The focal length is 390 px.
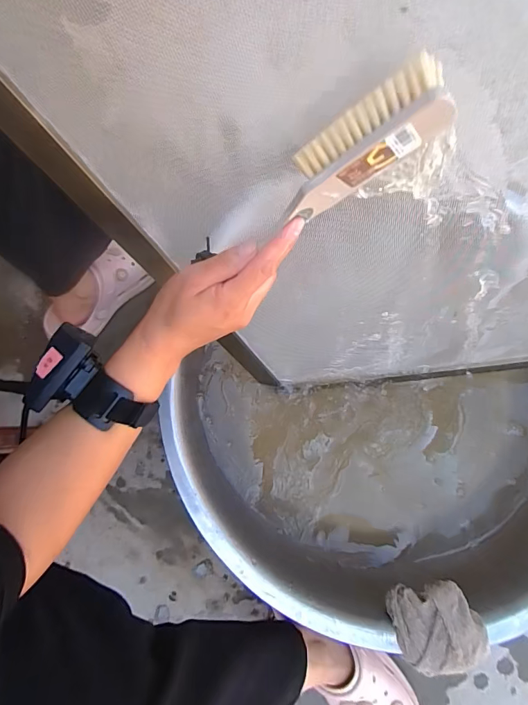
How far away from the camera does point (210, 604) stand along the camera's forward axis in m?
0.643

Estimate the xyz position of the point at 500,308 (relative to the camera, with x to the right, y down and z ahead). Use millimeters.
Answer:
(274, -51, 452)

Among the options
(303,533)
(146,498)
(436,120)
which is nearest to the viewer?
(436,120)

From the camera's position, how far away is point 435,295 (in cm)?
43.6

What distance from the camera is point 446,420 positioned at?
644mm

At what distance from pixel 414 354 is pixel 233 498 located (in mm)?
342

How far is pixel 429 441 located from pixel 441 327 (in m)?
0.237

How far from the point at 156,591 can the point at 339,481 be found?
1.163 feet

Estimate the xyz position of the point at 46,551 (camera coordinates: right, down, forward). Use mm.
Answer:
(-156, 142, 280)

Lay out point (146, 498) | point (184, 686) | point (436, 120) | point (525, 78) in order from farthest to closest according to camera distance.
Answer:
point (525, 78) → point (146, 498) → point (184, 686) → point (436, 120)

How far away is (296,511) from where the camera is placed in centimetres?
60.7

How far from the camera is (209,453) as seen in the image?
596 mm

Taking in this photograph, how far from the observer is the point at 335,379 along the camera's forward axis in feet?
2.070

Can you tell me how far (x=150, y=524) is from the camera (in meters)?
0.668

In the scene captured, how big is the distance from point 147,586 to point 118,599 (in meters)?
0.303

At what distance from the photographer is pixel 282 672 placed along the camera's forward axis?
0.445m

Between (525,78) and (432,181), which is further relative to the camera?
(525,78)

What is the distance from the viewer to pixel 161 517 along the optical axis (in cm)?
66.8

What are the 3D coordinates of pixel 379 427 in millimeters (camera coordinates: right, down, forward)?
(188, 123, 637)

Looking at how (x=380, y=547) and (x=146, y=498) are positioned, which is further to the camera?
(x=146, y=498)

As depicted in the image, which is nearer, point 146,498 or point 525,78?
point 146,498

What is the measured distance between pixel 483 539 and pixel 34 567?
0.610 metres

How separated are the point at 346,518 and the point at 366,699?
236 mm
